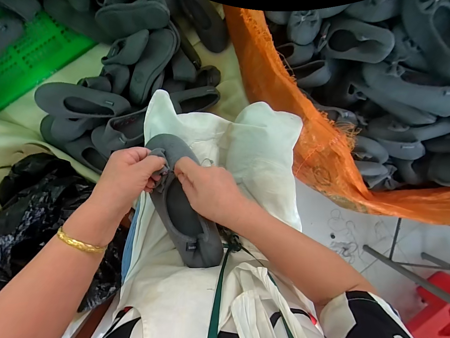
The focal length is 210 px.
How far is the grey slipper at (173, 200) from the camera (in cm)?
34.3
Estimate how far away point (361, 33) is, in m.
0.526
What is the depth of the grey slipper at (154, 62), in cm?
64.3
